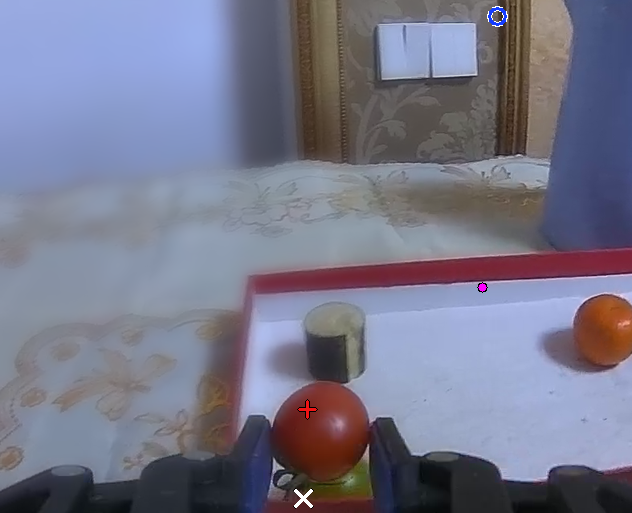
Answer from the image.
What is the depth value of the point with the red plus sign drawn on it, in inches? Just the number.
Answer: 5.6
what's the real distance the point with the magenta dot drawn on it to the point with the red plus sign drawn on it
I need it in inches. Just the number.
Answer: 11.0
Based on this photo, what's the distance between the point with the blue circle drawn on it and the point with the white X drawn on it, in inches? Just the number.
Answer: 35.6
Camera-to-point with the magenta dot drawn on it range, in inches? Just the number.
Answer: 15.5
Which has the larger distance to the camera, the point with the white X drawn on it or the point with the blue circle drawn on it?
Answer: point with the blue circle drawn on it
